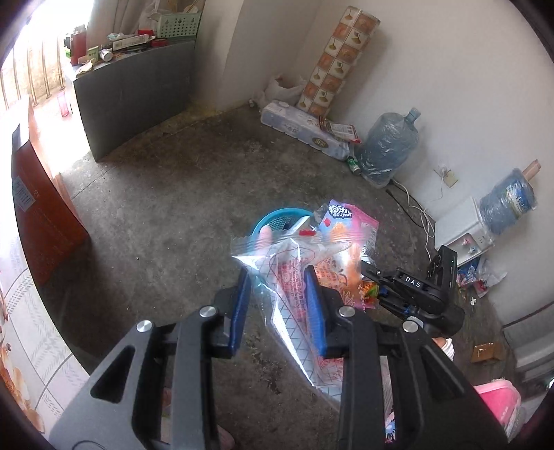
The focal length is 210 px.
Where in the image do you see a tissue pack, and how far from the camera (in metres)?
(305, 132), 1.033 metres

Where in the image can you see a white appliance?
[464,225]

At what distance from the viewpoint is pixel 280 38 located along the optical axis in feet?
2.821

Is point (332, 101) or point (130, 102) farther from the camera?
point (332, 101)

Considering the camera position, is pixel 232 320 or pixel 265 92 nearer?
pixel 232 320

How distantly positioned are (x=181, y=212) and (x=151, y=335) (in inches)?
26.75

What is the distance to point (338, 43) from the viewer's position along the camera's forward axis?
74.3cm

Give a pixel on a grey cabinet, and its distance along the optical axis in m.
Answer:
(139,87), 0.587 m

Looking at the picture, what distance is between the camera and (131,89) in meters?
0.564

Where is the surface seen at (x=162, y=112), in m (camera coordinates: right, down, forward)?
(-0.552, -0.513, 0.809)

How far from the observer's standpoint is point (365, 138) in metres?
1.137

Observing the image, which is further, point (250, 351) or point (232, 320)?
point (250, 351)

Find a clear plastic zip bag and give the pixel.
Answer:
(287,273)

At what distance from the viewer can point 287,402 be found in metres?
0.460

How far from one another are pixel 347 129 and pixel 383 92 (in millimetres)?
327

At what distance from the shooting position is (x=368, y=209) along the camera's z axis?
0.980 meters

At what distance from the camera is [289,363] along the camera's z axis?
53.1 cm

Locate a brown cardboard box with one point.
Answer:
(42,215)

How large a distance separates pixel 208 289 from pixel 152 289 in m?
0.173

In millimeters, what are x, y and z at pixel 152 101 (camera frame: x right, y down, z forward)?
(-554, -524, 706)

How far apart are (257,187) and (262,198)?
5.5 cm

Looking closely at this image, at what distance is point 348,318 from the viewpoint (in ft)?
0.240
